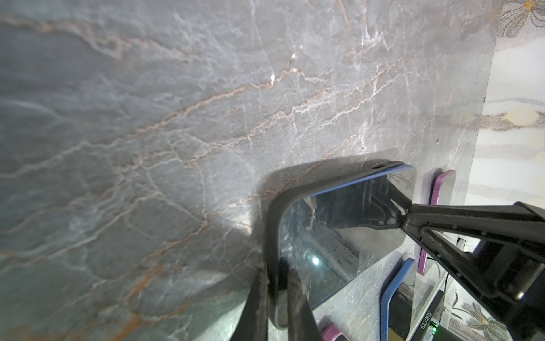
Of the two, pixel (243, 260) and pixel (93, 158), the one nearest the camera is pixel (93, 158).
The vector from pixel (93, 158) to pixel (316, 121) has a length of 92 mm.
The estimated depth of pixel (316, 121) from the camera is 105 mm.
